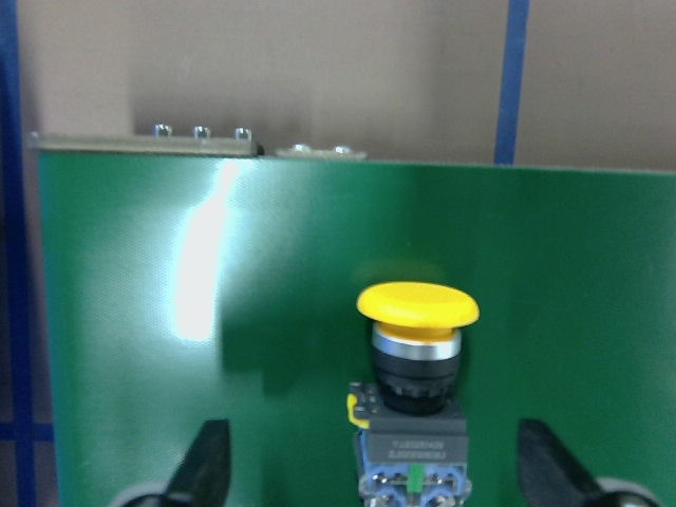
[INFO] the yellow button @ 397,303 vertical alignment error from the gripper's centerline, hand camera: Up: 1.6 inches
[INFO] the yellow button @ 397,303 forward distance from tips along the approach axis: 0.5 inches
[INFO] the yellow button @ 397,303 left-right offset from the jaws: Right: 0.3 inches
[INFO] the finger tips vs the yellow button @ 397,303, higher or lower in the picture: Lower
